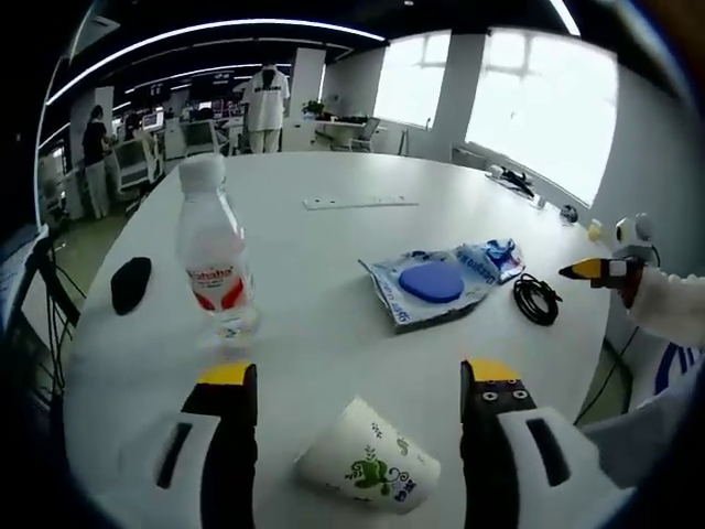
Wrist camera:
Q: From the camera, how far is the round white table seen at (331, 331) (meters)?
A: 0.240 m.
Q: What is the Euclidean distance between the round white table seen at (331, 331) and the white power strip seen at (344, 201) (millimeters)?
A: 351 mm.
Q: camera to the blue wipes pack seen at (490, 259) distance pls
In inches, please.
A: 14.6 in.
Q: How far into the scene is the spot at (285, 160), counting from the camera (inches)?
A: 30.3 in.
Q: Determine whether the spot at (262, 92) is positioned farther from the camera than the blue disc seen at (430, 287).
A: Yes.
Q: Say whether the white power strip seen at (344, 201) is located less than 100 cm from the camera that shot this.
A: Yes.
